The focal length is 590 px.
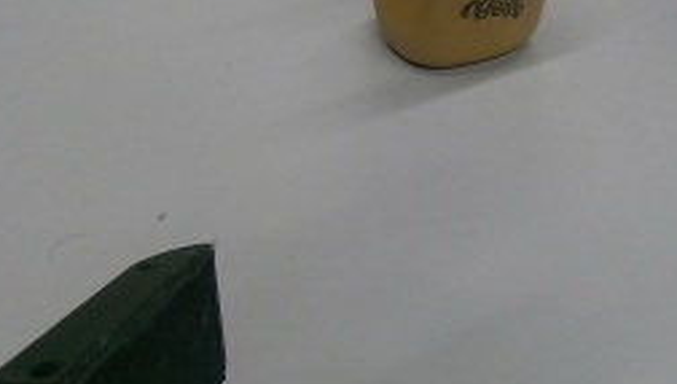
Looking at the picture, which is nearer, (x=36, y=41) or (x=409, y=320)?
(x=409, y=320)

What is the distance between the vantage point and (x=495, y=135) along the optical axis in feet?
0.827

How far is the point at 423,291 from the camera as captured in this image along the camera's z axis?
7.87 inches

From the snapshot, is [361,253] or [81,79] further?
[81,79]

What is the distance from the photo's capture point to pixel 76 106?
0.279 metres

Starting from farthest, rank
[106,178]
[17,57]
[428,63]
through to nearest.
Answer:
[17,57], [428,63], [106,178]

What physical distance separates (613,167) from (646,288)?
6.2 cm

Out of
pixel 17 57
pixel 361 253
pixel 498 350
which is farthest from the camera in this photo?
pixel 17 57

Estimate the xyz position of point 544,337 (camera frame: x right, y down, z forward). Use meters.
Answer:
(0.068, 0.048, 0.184)

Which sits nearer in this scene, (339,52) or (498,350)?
(498,350)

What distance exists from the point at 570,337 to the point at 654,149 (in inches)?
4.27

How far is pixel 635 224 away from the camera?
214 millimetres

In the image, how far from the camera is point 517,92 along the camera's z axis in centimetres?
27.2

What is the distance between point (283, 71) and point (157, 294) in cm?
22.3

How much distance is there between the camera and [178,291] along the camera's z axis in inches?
3.25

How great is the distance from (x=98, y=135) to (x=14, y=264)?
0.223 feet

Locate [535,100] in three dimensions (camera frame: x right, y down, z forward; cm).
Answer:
(9.3, -4.3, 26.7)

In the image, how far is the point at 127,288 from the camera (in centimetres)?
8.1

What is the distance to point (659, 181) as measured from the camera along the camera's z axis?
229 mm

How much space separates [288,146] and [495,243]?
0.097m

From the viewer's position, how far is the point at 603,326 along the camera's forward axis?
0.185 meters

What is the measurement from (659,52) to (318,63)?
177mm

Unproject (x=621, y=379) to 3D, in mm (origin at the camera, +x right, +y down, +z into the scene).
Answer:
(90, 60, 172)
